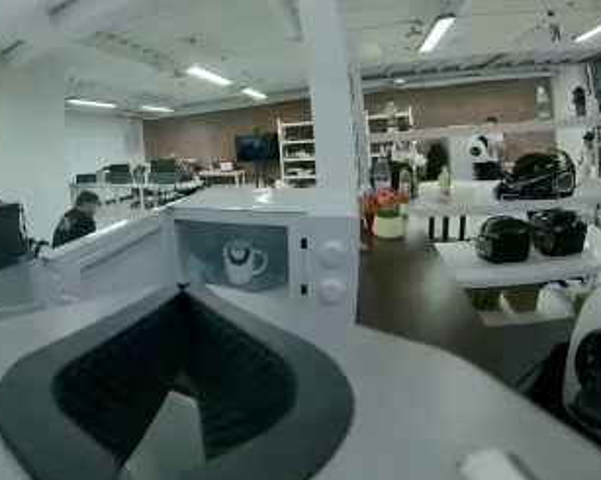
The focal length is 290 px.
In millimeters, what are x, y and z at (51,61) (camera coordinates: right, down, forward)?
(-3186, -2247, 2461)

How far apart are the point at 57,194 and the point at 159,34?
2603 mm

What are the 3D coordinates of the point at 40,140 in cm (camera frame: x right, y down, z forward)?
(-325.0, -110.9, 263.1)

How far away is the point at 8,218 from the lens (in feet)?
6.881

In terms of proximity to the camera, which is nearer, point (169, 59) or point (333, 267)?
point (333, 267)

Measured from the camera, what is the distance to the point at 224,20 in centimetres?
252.1

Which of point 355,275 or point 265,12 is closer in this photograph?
point 355,275

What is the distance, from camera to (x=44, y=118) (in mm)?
2621

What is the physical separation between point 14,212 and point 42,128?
1.334 metres

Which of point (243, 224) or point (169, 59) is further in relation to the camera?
point (169, 59)

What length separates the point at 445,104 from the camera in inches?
218.13

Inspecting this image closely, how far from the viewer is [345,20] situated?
9.590 feet

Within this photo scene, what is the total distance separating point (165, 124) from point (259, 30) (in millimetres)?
3371

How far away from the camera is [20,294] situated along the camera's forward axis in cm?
180.5

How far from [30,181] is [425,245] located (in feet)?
13.280

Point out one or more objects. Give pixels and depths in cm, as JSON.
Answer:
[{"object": "cup", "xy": [245, 261], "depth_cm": 70.0}]

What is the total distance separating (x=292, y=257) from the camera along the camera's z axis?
633 mm

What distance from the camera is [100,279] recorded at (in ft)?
1.436
